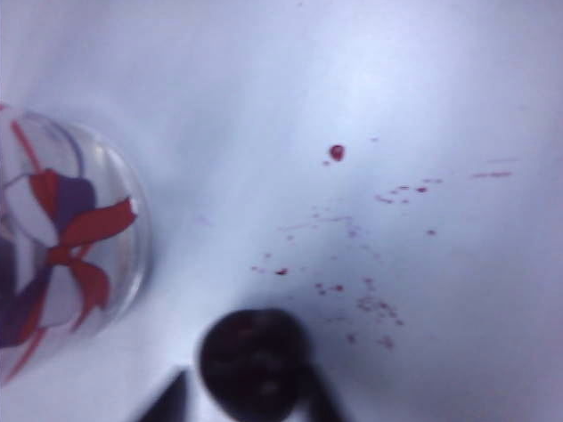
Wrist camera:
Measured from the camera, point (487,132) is 10.1 centimetres away.
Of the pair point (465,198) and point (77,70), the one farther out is point (77,70).
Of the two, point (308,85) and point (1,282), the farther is point (308,85).
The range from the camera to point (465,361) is 10.4 centimetres.
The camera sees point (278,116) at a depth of 11.6 centimetres.
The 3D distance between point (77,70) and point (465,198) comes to 12.5 centimetres.
